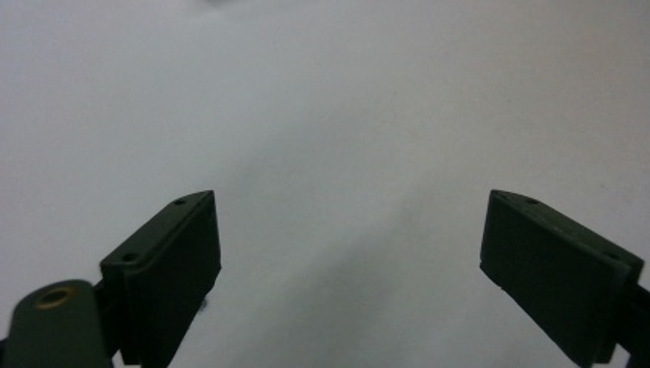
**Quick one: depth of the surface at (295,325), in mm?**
132

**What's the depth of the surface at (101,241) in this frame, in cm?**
15.7

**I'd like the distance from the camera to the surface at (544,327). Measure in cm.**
7.9

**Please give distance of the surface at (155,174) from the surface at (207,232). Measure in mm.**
105

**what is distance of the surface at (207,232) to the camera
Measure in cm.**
8.6

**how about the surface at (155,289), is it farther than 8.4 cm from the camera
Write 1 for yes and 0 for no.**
0

